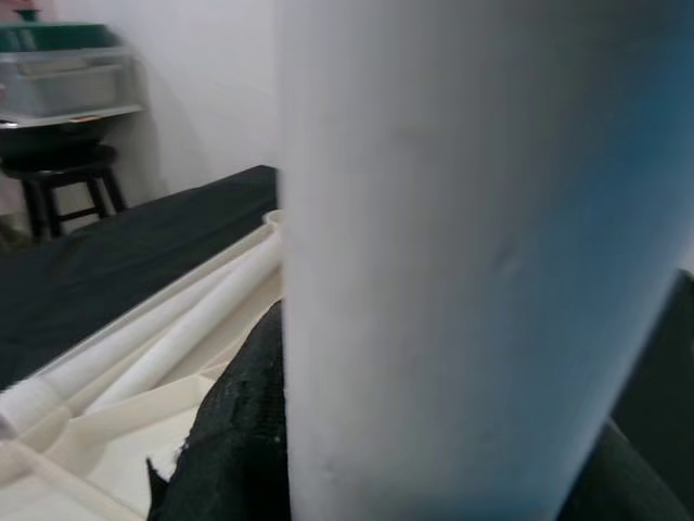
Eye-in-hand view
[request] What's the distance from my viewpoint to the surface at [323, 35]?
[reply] 4.9 cm or so.
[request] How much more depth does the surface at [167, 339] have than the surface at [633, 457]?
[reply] Something like 34.5 cm.
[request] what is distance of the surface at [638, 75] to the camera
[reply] I'd estimate 4.2 cm.
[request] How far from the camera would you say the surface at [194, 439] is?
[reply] I'd estimate 6.2 cm.
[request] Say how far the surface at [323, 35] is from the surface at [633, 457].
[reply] That's roughly 7.4 cm.
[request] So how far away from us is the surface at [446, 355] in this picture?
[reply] 5.3 cm.
